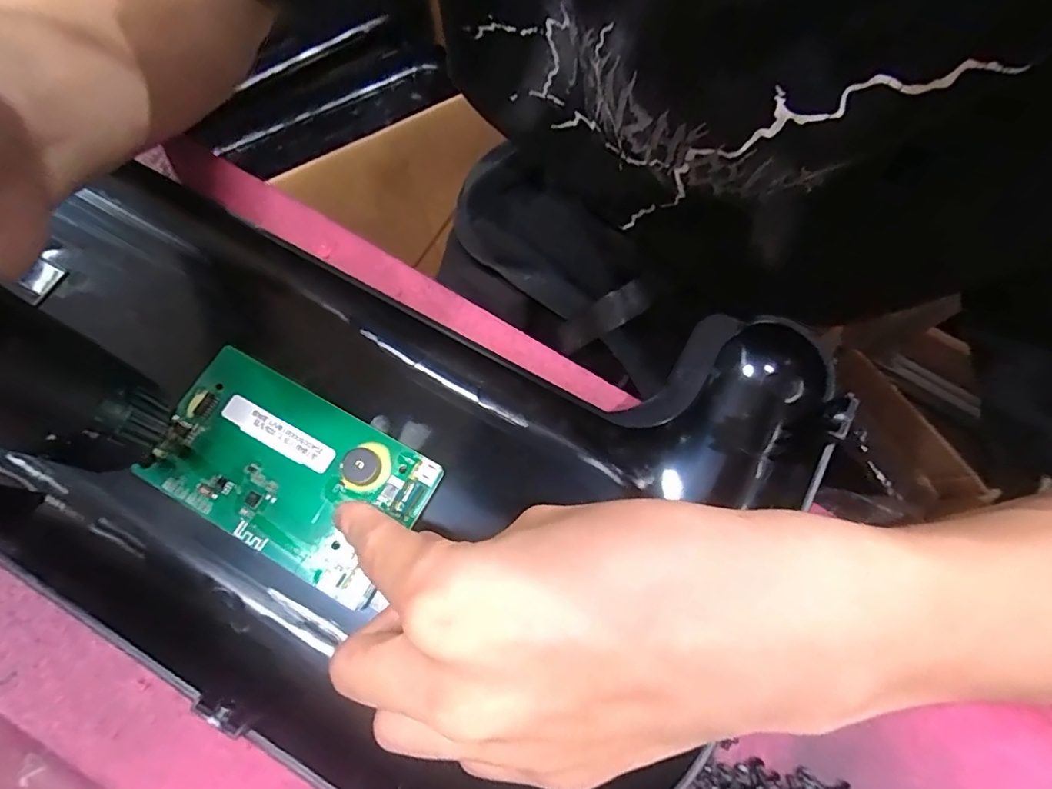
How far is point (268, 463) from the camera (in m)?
0.203
